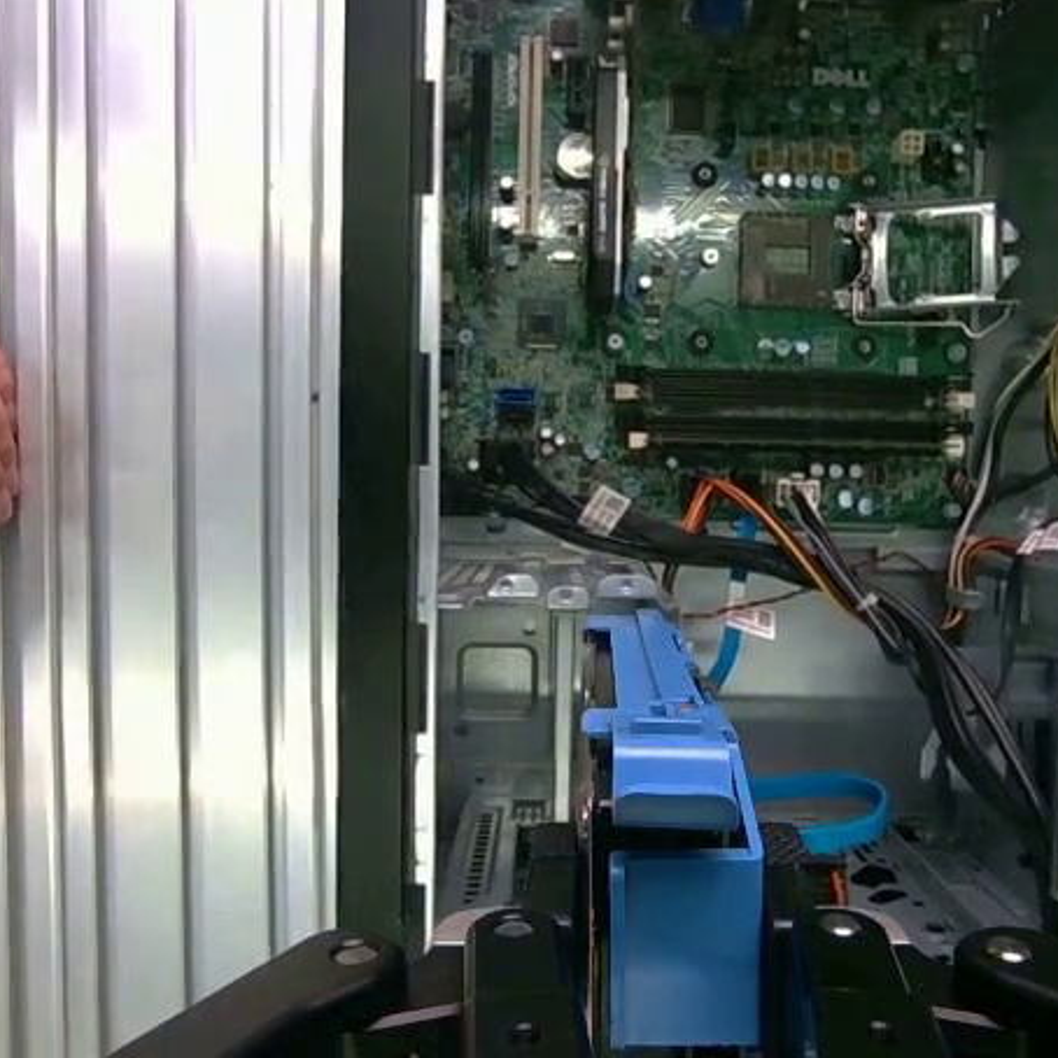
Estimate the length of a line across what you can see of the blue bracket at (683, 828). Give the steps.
Real size: about 2.0 cm
Edges: (613, 834), (755, 822)
Size in the image = sqrt((755 - 613)^2 + (834 - 822)^2) = 143 px
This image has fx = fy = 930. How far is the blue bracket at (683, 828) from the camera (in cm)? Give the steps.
Distance from the camera = focal length * real size / size in the image = 930 * 2.0 / 143 = 13.0 cm
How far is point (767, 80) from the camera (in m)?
0.415
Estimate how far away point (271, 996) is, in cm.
9.8
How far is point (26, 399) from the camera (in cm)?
42.0
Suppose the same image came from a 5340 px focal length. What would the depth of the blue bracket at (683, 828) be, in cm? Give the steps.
Distance from the camera = focal length * real size / size in the image = 5340 * 2.0 / 143 = 74.7 cm
